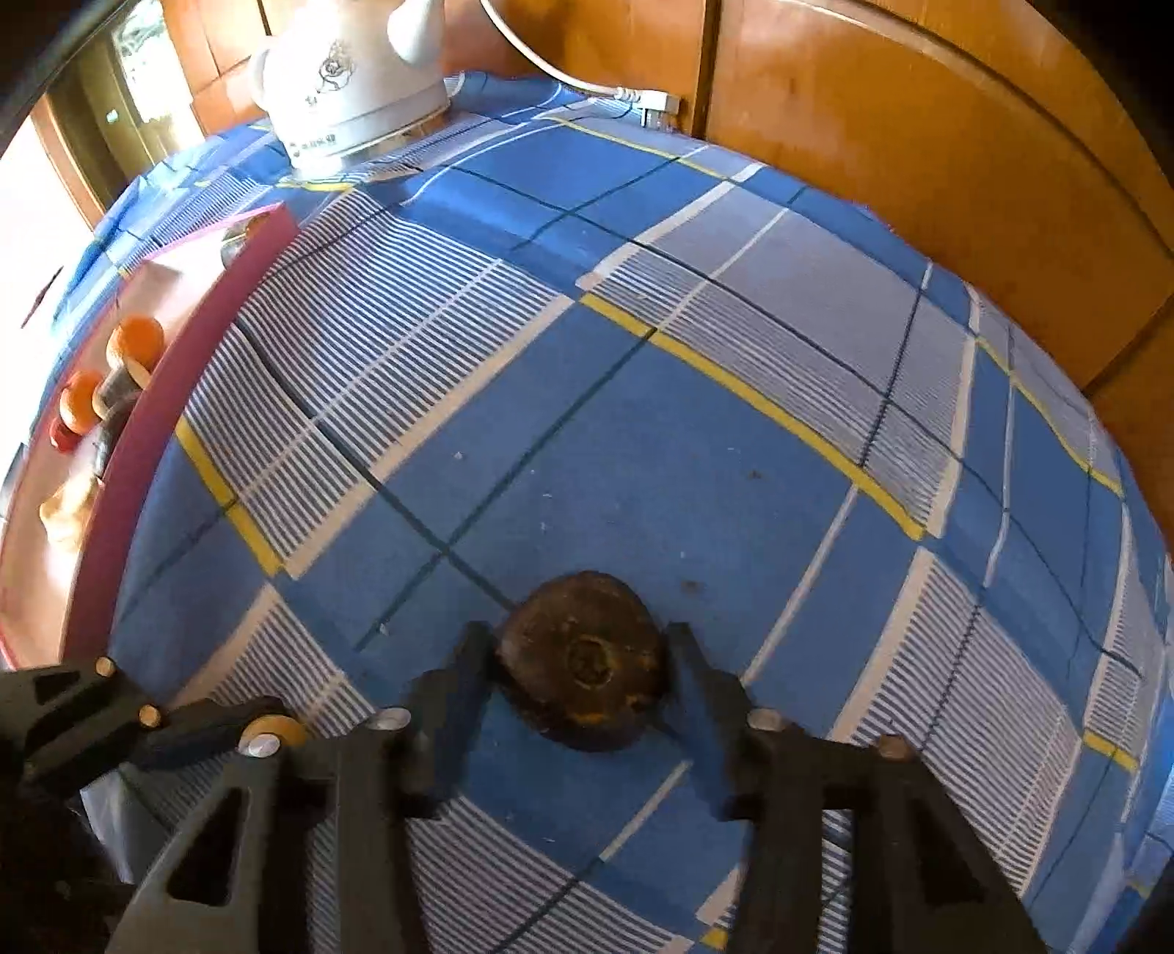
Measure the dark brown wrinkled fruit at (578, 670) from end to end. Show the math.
True size: about 4.0 cm
Edges: (527, 722), (644, 605)
Apparent size = sqrt((644 - 527)^2 + (722 - 605)^2) = 165 px
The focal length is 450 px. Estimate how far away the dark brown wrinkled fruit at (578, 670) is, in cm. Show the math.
Depth = focal length * true size / apparent size = 450 * 4.0 / 165 = 10.9 cm
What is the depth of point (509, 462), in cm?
14.3
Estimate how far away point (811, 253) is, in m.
0.18
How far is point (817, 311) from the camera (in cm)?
16.9
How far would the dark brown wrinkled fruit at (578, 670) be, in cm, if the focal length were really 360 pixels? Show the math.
Depth = focal length * true size / apparent size = 360 * 4.0 / 165 = 8.7 cm
